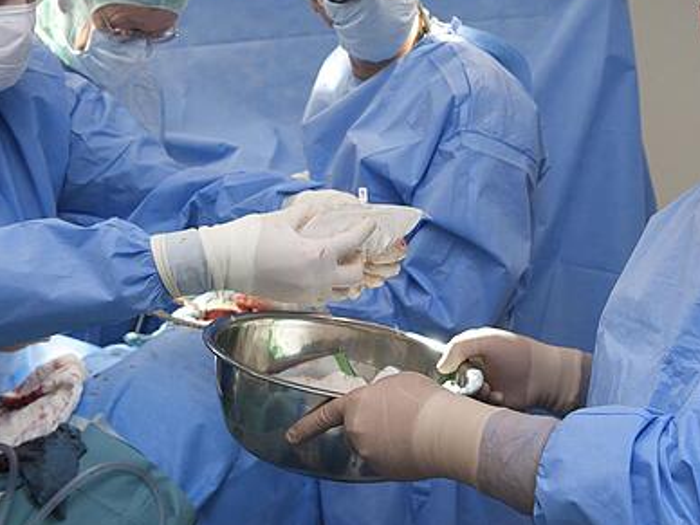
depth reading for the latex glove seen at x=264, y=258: 165 cm.
